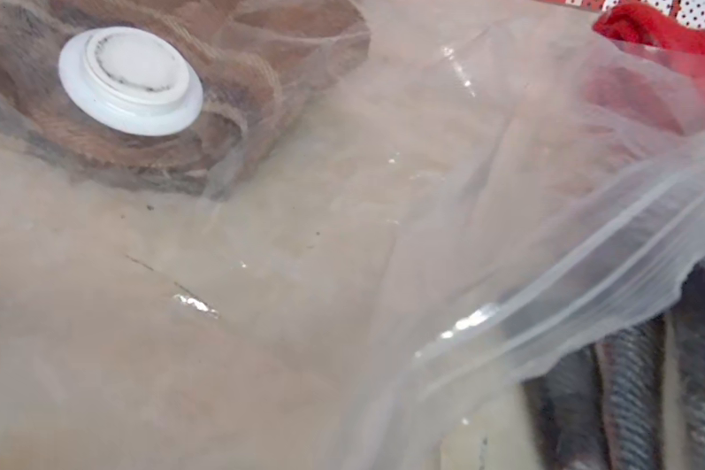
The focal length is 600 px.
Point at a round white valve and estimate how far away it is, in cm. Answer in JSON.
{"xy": [127, 78], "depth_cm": 24.4}
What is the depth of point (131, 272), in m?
0.225
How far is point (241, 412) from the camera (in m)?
0.195
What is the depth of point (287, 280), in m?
0.234
